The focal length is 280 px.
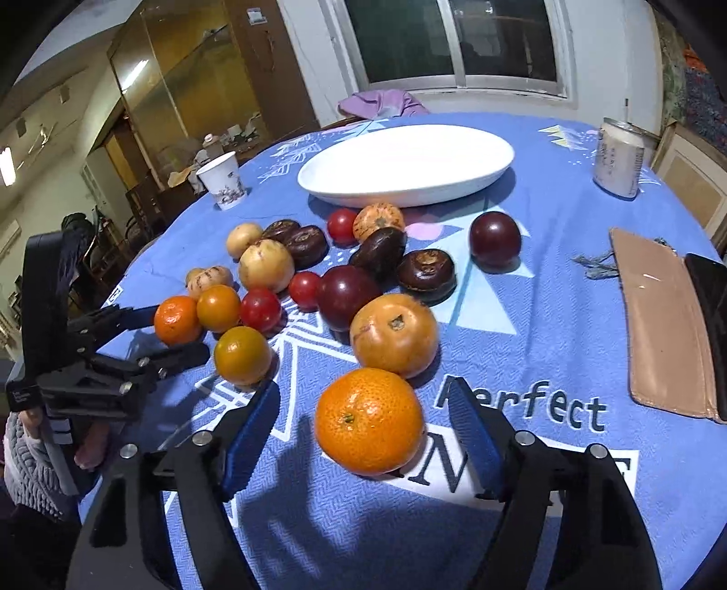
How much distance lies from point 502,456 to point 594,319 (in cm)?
13.0

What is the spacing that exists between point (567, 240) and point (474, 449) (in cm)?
19.0

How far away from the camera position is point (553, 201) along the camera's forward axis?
8.80 inches

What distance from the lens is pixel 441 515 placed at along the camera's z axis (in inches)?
3.65

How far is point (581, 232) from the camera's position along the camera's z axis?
0.18 m

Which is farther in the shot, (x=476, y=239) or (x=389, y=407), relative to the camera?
(x=476, y=239)

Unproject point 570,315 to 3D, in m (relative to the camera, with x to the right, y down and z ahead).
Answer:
(0.126, 0.003, 0.139)

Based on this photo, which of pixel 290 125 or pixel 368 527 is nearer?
pixel 368 527

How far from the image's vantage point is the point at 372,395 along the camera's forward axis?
0.10 meters

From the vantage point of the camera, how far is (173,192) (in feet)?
4.29

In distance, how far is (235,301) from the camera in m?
0.20

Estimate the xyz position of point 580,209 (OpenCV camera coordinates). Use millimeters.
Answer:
(215, -100, 206)

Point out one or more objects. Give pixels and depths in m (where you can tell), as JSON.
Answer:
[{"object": "tan pouch", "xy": [664, 327]}, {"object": "knitted sleeve", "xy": [27, 454]}, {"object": "dark phone", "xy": [711, 295]}, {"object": "white oval plate", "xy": [409, 195], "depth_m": 0.215}]

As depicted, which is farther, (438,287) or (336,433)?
(438,287)

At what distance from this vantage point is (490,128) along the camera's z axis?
39.9 cm

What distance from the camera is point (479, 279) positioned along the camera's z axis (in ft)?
0.59

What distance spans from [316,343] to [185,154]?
2089mm

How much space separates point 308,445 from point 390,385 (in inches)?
2.44
